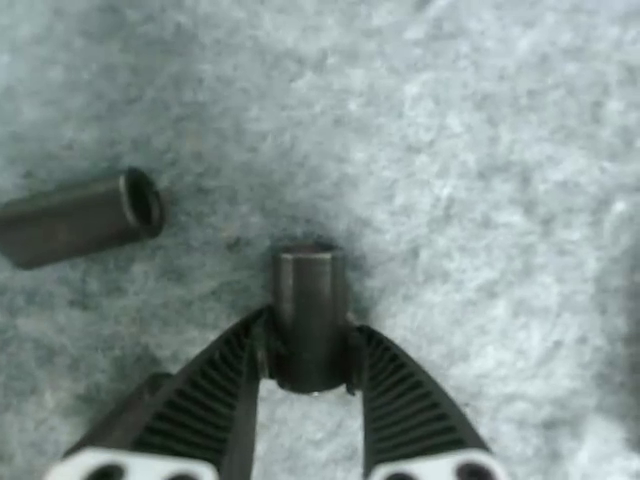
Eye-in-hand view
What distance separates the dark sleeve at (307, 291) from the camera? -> approximately 10.2 cm
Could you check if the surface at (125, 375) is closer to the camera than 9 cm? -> no
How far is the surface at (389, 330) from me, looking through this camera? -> approximately 11.7 cm
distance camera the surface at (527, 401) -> approximately 11.8 cm
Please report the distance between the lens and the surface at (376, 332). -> approximately 11.2 cm
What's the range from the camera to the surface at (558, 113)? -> approximately 10.7 cm
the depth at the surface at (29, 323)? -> approximately 12.3 cm
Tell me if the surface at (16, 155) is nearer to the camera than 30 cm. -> yes
